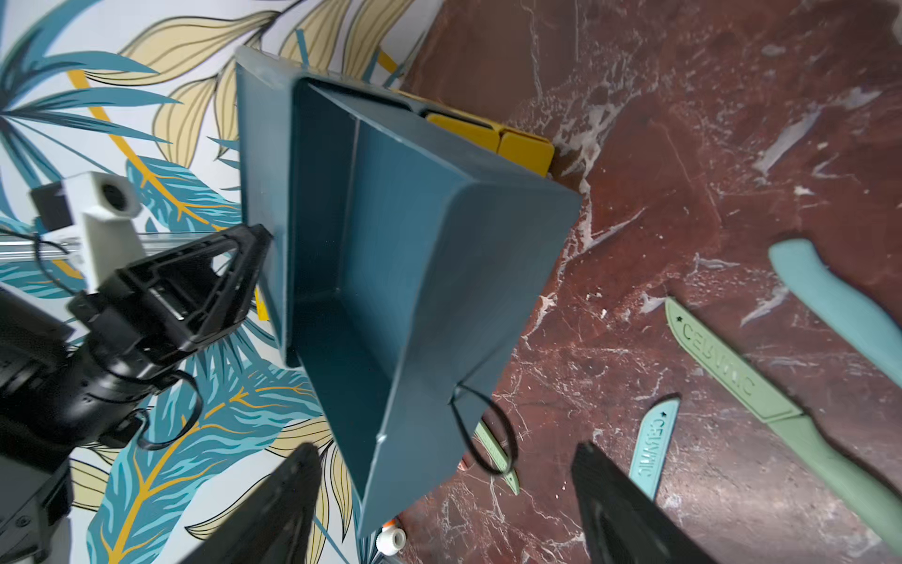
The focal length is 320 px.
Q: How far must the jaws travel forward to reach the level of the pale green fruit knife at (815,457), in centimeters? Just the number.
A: 5.9
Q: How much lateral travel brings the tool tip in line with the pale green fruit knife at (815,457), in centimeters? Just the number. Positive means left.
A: -21.3
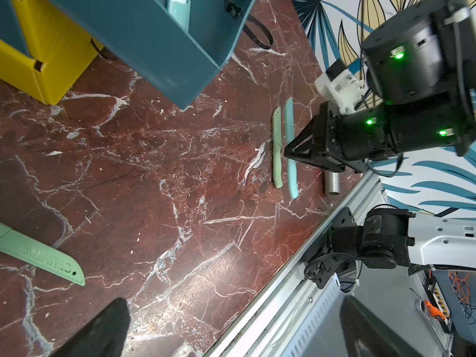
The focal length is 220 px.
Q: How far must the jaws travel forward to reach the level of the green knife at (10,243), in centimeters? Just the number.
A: 9.8
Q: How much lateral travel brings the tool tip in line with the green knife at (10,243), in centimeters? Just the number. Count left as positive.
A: 21.5
